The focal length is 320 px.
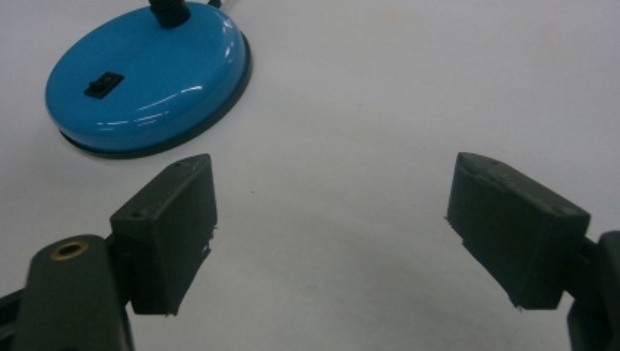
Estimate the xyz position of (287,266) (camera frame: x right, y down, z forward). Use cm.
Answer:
(-1.0, 4.2, 14.6)

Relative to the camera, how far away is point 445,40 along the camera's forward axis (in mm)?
218

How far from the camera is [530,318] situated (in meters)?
0.125

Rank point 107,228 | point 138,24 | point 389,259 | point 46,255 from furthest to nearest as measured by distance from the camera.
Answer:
point 138,24 > point 107,228 > point 389,259 > point 46,255

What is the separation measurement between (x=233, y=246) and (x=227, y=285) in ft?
0.061

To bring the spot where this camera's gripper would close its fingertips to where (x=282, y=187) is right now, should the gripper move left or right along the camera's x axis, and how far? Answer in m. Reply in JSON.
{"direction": "left", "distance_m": 0.023}

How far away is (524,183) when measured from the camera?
0.077 m

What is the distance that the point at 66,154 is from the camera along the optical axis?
0.205 meters

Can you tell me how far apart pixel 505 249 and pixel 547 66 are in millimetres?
175

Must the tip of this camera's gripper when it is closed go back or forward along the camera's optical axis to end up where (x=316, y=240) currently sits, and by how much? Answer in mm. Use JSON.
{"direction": "forward", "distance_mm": 39}

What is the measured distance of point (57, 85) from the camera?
8.12 inches

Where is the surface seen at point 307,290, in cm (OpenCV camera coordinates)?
(-0.1, 5.1, 14.0)

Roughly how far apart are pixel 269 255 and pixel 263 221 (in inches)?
0.71

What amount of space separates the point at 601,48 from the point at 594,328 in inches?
8.41

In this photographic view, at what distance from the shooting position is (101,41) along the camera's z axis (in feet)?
0.746

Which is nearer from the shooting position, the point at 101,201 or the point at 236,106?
the point at 101,201

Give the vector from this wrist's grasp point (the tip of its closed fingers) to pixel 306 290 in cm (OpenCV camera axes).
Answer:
(-1.0, 4.4, 2.7)

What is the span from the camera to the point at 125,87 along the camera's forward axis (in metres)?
0.196

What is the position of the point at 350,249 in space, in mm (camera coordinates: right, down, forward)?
(19, 34, 147)

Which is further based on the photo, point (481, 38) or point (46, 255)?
point (481, 38)

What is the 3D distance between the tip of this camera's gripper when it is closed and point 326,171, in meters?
0.060

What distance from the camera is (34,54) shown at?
28.0cm

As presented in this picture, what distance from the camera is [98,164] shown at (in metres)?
0.196

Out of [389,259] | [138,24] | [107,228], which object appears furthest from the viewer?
[138,24]

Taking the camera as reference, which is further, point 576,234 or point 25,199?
point 25,199

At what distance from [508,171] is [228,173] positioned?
13.7 cm
